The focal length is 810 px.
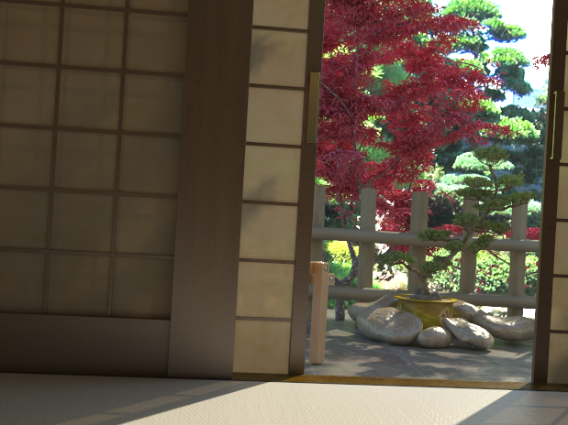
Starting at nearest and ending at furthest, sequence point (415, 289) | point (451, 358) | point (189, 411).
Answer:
point (189, 411) < point (451, 358) < point (415, 289)

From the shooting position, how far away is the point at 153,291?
11.0 feet

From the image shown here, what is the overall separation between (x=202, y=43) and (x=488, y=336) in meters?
2.78

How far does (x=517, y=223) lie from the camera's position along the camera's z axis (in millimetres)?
6248

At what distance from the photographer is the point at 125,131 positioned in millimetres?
3336

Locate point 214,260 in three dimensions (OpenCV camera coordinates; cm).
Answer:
(-28, 19, 328)

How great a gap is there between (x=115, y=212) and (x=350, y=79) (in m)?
3.55

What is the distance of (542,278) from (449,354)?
55.6 inches

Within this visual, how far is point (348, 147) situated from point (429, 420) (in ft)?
16.2

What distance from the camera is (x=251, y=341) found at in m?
3.50

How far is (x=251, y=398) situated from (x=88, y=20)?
165cm

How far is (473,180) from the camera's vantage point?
209 inches

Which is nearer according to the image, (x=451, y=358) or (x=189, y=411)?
(x=189, y=411)

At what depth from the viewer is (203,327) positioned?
328 centimetres

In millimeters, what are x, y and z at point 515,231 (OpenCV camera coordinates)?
(1793, 146, 6255)

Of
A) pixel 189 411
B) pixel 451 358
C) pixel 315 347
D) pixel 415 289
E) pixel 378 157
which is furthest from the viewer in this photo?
pixel 378 157

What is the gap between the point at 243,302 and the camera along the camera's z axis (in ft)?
11.5

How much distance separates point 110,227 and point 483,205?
9.56 feet

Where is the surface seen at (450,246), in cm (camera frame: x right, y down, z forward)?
(112, 23, 546)

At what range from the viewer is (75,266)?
131 inches

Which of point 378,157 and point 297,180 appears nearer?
point 297,180

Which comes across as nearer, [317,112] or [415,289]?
[317,112]

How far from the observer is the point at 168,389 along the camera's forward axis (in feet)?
9.94
